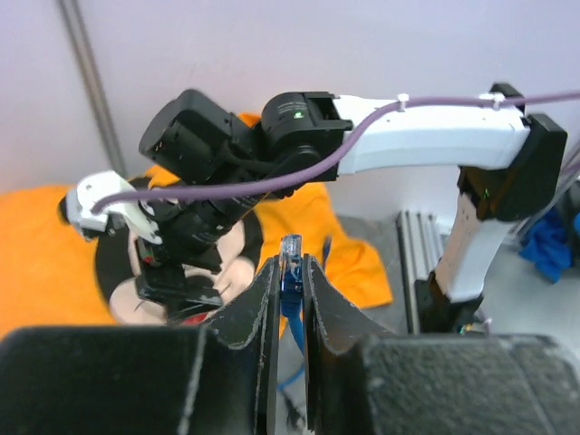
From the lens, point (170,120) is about 27.1 centimetres away.
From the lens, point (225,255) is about 57.2 centimetres away.
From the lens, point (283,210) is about 62.0 centimetres away.
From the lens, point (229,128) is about 28.9 centimetres away.
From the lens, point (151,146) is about 27.9 centimetres away.
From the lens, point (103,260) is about 50.8 centimetres away.
